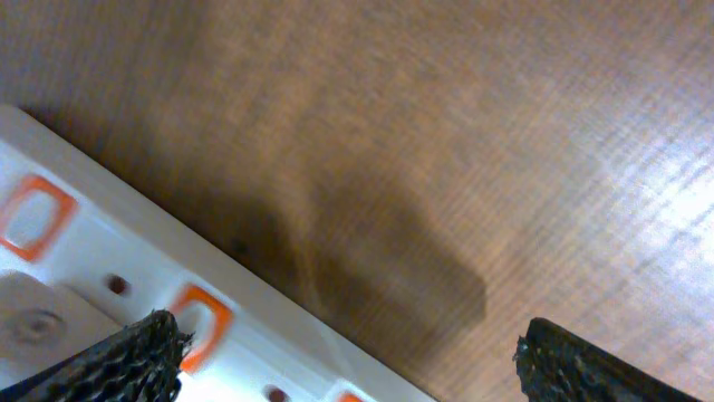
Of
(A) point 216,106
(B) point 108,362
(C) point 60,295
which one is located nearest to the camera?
(B) point 108,362

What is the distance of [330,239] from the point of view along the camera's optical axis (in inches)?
4.51

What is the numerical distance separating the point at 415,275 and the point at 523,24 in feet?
0.25

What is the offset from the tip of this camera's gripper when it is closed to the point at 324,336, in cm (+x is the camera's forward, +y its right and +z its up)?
(1.9, -0.9, -0.8)

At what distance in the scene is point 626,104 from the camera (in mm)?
93

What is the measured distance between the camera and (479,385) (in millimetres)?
118

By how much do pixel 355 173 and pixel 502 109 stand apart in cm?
4.5

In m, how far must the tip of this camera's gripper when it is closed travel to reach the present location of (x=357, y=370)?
0.02

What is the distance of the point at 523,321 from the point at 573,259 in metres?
0.02

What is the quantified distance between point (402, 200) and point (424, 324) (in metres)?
0.04

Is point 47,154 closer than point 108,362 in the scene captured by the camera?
No

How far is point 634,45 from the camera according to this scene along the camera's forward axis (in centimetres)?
8.9

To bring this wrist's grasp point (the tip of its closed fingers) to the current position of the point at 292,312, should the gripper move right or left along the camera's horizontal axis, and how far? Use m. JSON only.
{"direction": "left", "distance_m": 0.019}

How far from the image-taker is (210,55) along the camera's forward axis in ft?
0.35

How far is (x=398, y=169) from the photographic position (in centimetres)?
10.6

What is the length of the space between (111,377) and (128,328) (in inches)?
0.47

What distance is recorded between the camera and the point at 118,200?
109 mm

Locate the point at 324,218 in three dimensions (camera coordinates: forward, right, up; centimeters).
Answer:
(11.4, -0.9, -0.6)

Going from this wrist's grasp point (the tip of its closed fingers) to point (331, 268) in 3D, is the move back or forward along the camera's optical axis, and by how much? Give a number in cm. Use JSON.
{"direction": "forward", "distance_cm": 2.2}

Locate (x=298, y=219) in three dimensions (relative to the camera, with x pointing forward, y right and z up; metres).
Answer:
(0.115, -0.018, -0.006)

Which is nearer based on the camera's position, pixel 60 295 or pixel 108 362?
pixel 108 362

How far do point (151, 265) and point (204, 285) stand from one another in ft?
0.05

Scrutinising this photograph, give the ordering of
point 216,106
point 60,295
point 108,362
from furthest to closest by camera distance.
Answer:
point 216,106 → point 60,295 → point 108,362

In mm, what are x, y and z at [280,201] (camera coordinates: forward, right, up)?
(115, -23, -1)

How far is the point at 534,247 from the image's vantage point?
105mm

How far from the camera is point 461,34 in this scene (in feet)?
0.31
